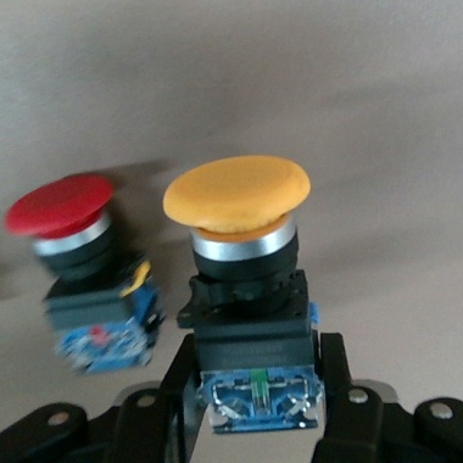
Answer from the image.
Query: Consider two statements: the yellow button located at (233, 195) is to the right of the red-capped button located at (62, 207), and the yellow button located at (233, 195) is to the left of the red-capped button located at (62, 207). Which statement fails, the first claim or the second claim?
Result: the second claim
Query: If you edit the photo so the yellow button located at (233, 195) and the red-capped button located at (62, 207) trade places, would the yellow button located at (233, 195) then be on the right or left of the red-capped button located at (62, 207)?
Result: left
